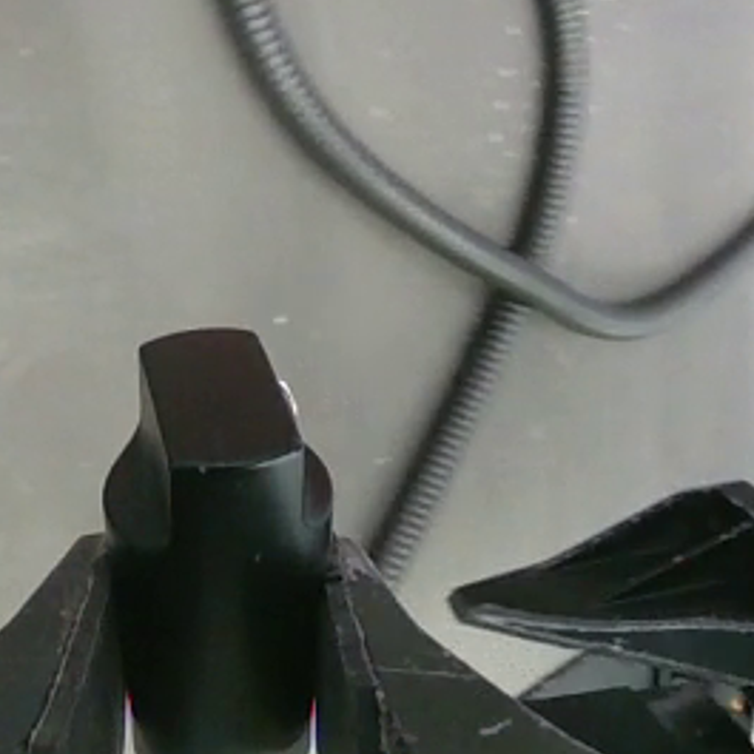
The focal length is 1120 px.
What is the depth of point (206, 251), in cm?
33.3
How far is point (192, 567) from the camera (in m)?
0.114
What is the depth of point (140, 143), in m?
0.312
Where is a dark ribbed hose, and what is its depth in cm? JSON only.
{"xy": [482, 263], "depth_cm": 38.7}
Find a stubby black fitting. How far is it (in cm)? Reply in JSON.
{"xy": [217, 490], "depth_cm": 10.8}
